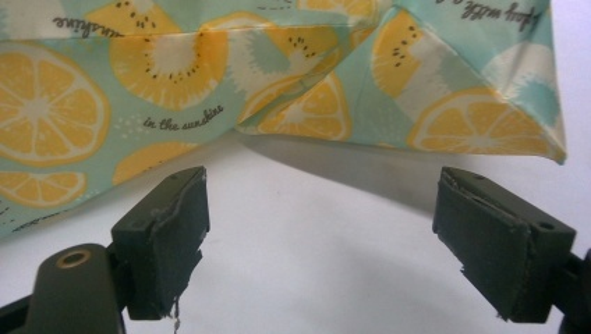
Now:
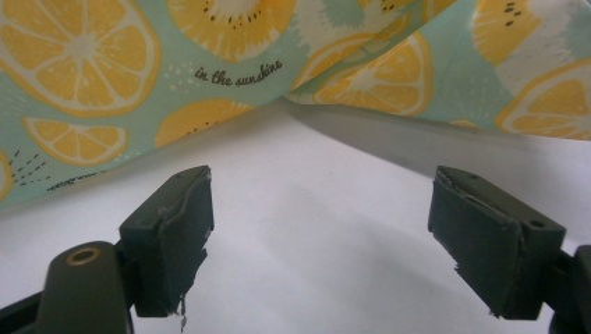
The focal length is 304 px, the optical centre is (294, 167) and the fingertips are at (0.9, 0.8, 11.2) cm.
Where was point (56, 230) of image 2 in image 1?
[23, 263]
